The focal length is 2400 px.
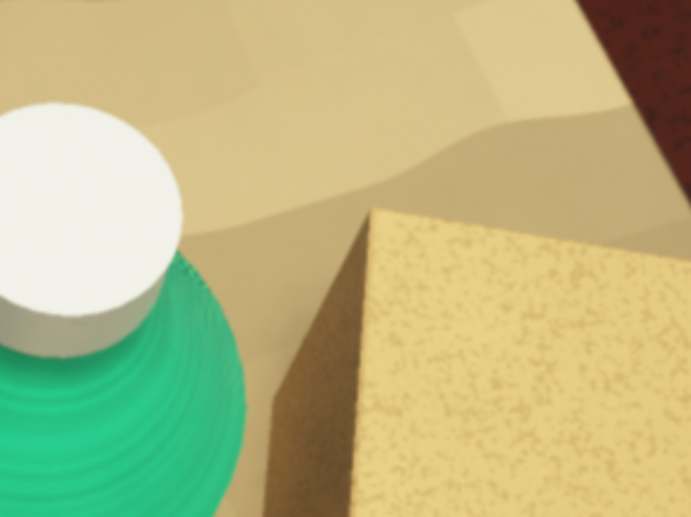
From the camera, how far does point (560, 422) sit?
0.416 meters

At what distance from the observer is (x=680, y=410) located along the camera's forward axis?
42.2cm

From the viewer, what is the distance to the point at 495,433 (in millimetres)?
412

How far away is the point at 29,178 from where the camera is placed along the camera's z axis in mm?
301

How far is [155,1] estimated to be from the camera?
54.2cm

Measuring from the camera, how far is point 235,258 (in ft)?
1.696

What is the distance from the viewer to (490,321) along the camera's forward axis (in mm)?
421
